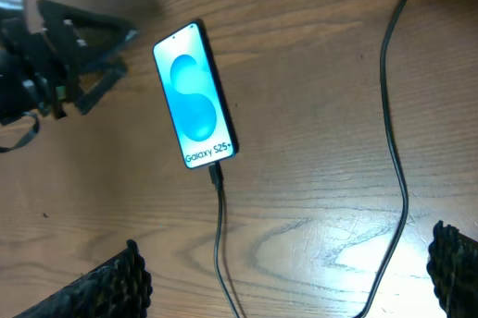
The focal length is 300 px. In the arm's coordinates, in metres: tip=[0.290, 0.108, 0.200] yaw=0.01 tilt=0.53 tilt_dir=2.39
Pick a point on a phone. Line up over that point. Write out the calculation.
Phone: pixel (182, 55)
Spot straight below the gripper: (365, 178)
Error right in the picture ≈ -0.203 m
Error up in the picture ≈ 0.131 m
Picture right, in the arm's axes = (cos(yaw), sin(yaw)) = (cos(0.01), sin(0.01)) = (1.000, 0.010)
Picture up, in the arm's axes = (-sin(yaw), cos(yaw)) = (-0.010, 1.000)
Move = error right * picture right + error up * picture up = -0.203 * (1.000, 0.010) + 0.131 * (-0.010, 1.000) = (-0.204, 0.129) m
Goal = tip + move = (0.290, 0.108) + (-0.204, 0.129) = (0.086, 0.237) m
Distance to move = sqrt((-0.204)^2 + 0.129^2) = 0.241 m
Lined up before the move (within 0.02 m)? 0.241 >= 0.02, so no
